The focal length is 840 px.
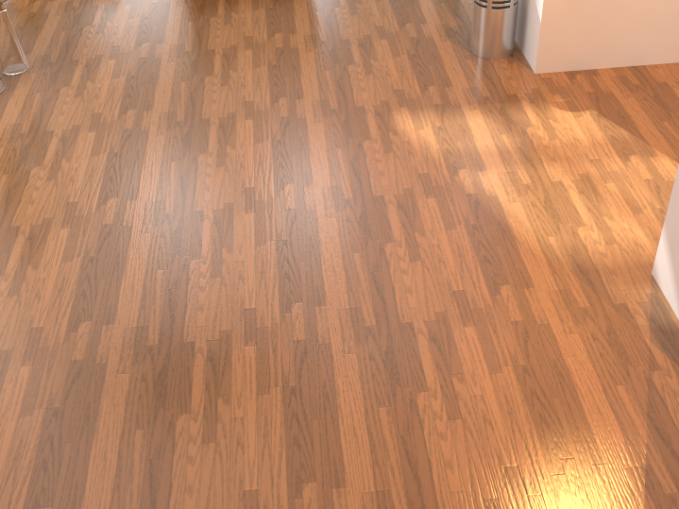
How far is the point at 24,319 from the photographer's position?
3190 millimetres

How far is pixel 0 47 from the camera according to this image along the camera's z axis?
4660 millimetres

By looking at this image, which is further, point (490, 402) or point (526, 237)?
point (526, 237)

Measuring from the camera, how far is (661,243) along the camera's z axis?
124 inches

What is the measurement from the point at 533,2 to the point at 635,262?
70.0 inches

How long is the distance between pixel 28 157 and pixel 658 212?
9.62 feet

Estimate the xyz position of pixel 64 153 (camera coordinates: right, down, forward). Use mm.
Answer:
(-1352, -497, 4086)

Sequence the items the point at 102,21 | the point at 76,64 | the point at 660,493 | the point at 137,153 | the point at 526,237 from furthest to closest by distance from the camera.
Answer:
the point at 102,21
the point at 76,64
the point at 137,153
the point at 526,237
the point at 660,493

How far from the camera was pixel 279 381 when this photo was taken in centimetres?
291

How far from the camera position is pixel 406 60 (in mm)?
4695

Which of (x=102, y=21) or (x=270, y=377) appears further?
(x=102, y=21)

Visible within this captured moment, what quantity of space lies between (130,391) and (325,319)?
2.43 feet

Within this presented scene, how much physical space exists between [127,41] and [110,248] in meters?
2.02

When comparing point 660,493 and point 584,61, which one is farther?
point 584,61

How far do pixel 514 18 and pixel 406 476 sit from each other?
2.88 m

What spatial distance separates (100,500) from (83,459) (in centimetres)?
17

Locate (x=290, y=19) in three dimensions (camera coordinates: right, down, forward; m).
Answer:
(-0.31, -1.47, 5.18)

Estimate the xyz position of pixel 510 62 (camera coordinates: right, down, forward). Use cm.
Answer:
(95, -107, 463)

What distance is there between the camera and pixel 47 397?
289 cm

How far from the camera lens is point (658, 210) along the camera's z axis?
3.56 m

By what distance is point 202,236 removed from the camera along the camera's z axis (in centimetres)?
354

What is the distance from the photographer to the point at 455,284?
3.25 m

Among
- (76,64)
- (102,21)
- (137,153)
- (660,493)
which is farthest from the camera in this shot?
(102,21)
